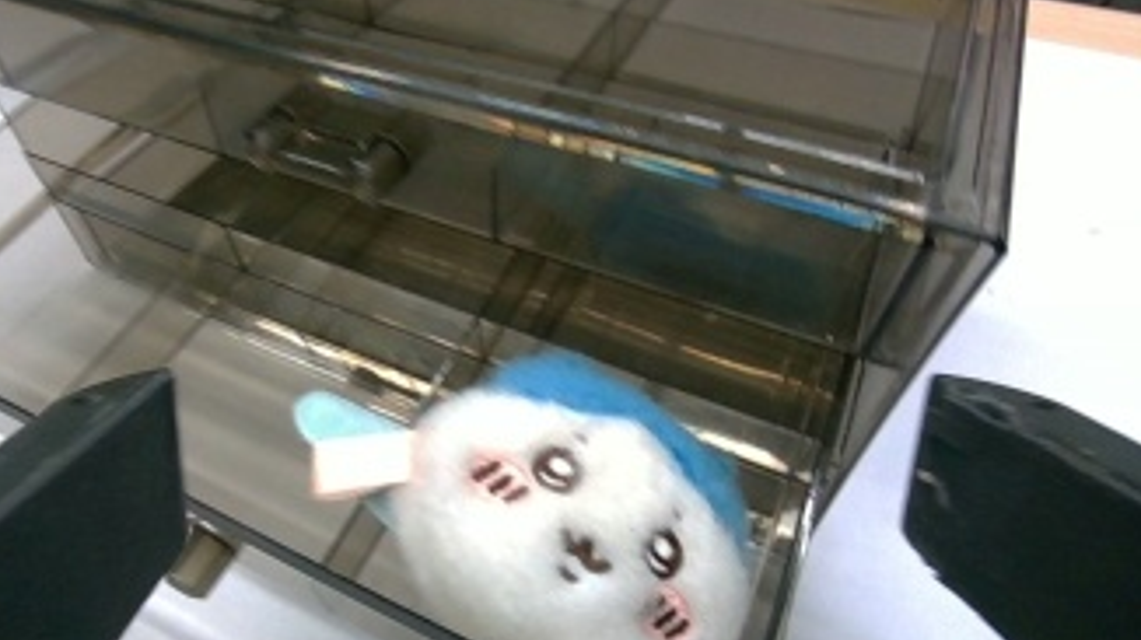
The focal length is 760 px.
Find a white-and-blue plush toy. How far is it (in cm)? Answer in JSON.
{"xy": [561, 505], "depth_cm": 11.7}
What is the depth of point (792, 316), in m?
0.134
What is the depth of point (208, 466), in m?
0.208
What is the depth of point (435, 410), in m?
0.132
